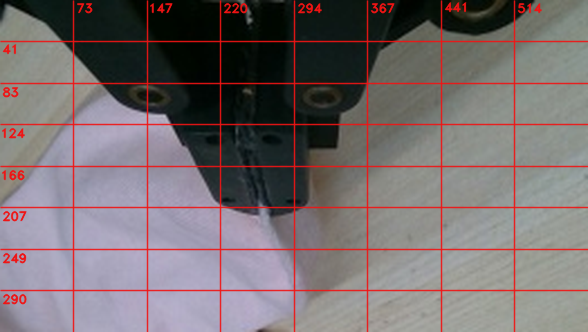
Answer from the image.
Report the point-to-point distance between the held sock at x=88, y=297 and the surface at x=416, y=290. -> roughly 11 centimetres
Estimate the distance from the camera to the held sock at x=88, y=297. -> roughly 16 centimetres
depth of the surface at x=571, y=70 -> roughly 10 centimetres
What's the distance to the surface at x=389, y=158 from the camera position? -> roughly 12 centimetres
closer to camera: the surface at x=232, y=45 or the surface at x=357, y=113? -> the surface at x=232, y=45
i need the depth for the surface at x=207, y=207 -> roughly 11 centimetres
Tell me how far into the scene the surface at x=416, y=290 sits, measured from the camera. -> roughly 13 centimetres
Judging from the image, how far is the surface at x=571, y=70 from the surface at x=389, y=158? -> roughly 4 centimetres
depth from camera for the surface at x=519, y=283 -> roughly 12 centimetres
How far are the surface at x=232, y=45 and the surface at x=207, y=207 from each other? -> roughly 5 centimetres
